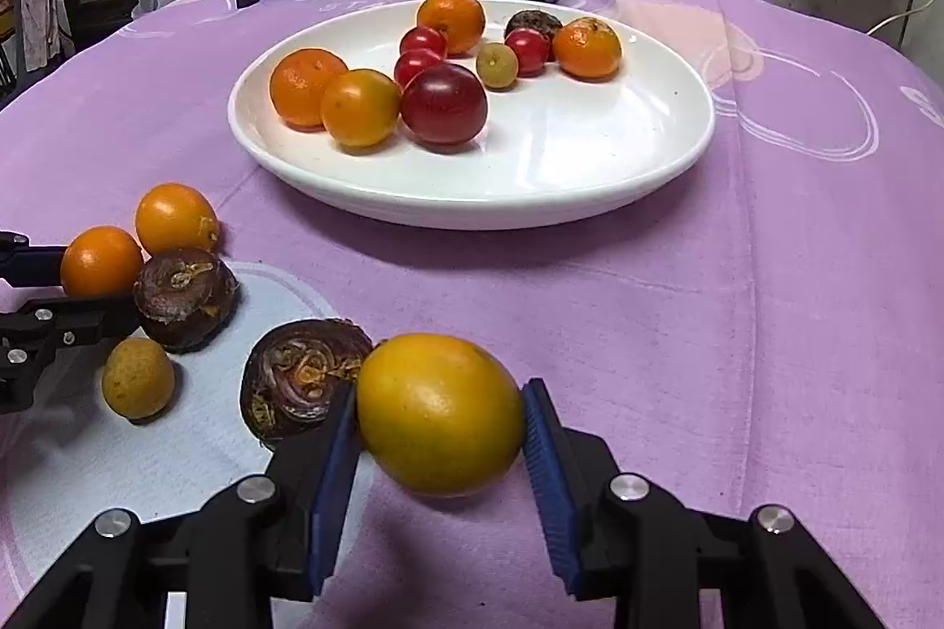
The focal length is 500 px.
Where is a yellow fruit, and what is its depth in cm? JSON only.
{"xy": [440, 410], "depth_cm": 9.8}
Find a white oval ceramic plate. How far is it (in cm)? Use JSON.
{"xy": [562, 148], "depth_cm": 23.3}
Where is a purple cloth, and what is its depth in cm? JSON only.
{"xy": [824, 325], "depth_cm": 15.3}
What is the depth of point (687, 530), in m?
0.063
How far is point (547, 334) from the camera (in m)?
0.166
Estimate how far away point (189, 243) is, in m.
0.185
